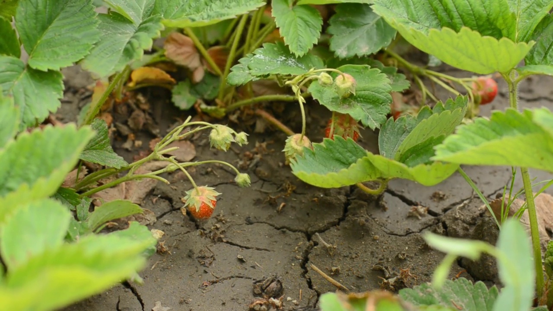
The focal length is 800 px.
1. Is it the strawberry leaf at (452, 295) or the small red strawberry at (342, 127) that's closer to the camera?
The strawberry leaf
2. Check which of the dry brown leaf at (131, 186) and the green leaf at (468, 49) is farther from the camera.
The dry brown leaf
